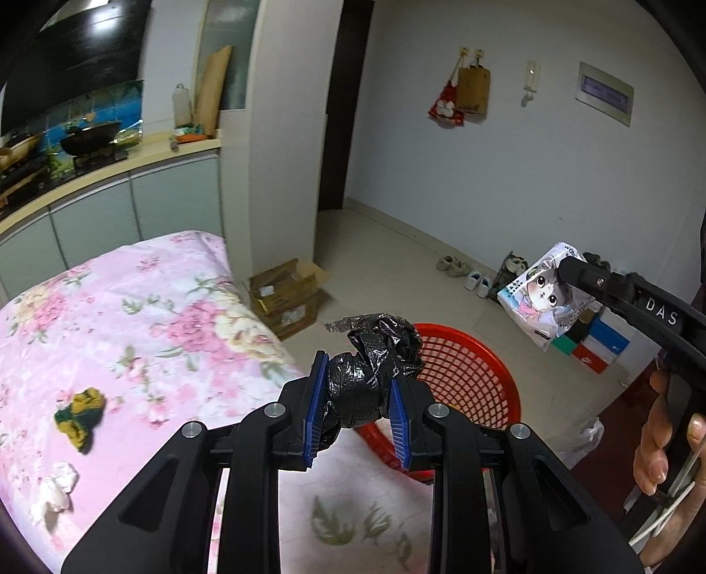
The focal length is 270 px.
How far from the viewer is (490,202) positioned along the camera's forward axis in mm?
1589

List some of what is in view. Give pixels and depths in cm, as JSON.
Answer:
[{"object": "crumpled black plastic wad", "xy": [375, 367], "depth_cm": 11.1}, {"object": "red basket", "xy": [477, 371], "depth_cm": 34.8}]

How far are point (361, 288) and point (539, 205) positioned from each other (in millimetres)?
1252

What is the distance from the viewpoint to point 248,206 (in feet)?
2.90

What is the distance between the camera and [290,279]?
42.84 inches

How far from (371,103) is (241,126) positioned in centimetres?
157.0

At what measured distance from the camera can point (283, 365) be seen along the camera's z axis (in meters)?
0.27

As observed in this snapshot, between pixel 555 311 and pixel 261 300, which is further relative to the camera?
pixel 261 300

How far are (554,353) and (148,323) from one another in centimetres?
182.8

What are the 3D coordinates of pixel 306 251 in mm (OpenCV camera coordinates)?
(-212, -189, 1220)

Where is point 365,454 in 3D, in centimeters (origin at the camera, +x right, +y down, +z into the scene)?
(1.1, 13.7, 20.4)

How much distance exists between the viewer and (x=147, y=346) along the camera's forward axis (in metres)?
0.23

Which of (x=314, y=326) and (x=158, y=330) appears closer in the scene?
(x=158, y=330)

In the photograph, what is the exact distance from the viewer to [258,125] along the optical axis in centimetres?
72.2

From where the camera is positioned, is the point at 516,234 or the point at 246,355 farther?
the point at 516,234

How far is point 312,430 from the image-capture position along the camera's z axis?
0.07 metres

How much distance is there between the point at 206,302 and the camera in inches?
12.11

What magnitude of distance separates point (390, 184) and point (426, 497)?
2211 millimetres
